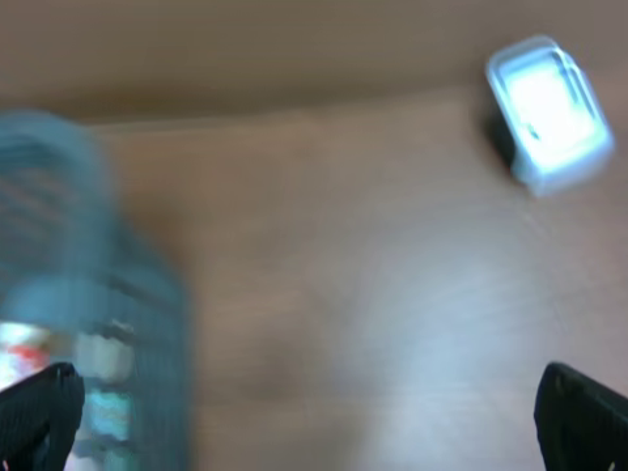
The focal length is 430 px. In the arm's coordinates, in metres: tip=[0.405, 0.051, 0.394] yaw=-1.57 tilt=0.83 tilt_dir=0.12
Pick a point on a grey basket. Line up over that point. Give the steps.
Grey basket: at (80, 172)
Where the gripper would land: (345, 397)
Offset right in the image ≈ -0.170 m
Offset up in the image ≈ 0.140 m
Image right, in the arm's axes = (cos(yaw), sin(yaw)) = (cos(-1.57), sin(-1.57)) = (0.001, -1.000)
Image up, in the arm's axes = (-sin(yaw), cos(yaw)) = (1.000, 0.001)
Move = offset right × image right + offset up × image up = -0.170 × (0.001, -1.000) + 0.140 × (1.000, 0.001) = (0.140, 0.170) m
New position = tip + move = (0.405, 0.051) + (0.140, 0.170) = (0.545, 0.221) m
Length of the move = √(0.140² + 0.170²) = 0.220 m
Lined up to begin with (within 0.02 m)? 0.220 ≥ 0.02, so no
